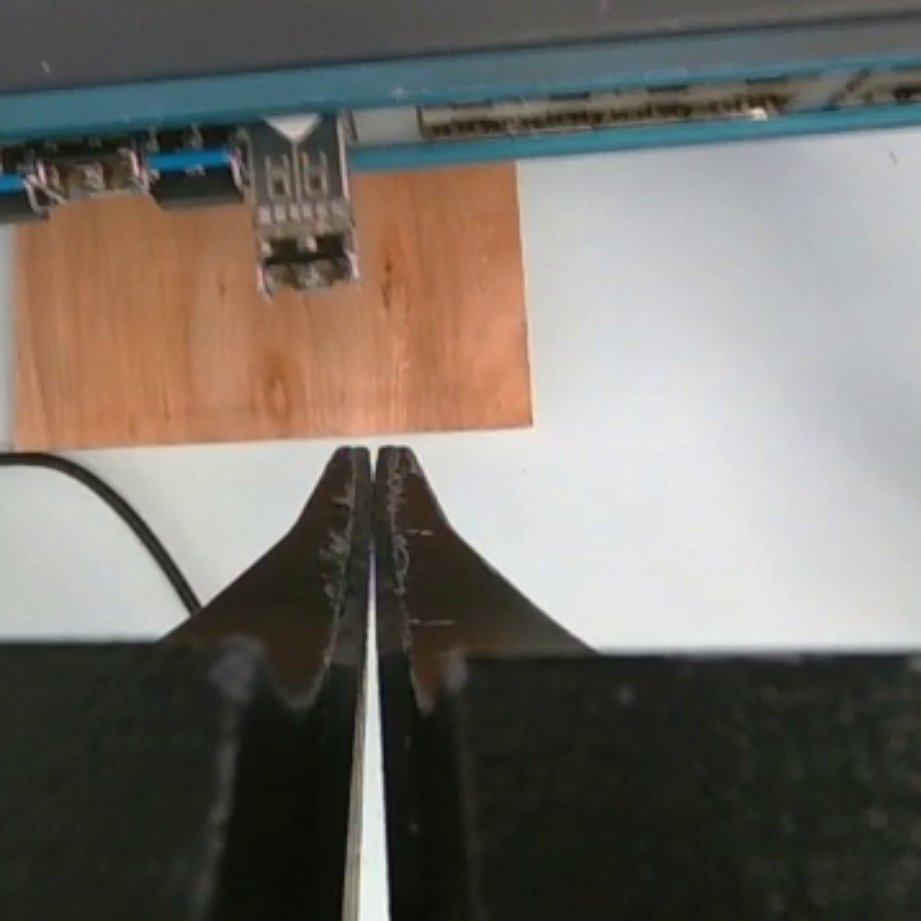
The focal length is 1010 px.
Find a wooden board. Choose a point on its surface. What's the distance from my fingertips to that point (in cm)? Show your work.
Where the fingertips would meet: pixel (372, 467), depth ≈ 14.9 cm
Wooden board: pixel (150, 340), depth ≈ 43.0 cm
Forward = object depth - fingertip depth = 43.0 - 14.9 = 28.1 cm
Right of the fingertips ≈ -9.8 cm
Down from the fingertips ≈ -2.1 cm
Distance = sqrt(forward^2 + right^2 + down^2) = sqrt(28.1^2 + (-9.8)^2 + (-2.1)^2) = 29.8 cm
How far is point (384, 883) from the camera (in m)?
0.07
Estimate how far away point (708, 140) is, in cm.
16.8
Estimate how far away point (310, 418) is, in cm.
42.8
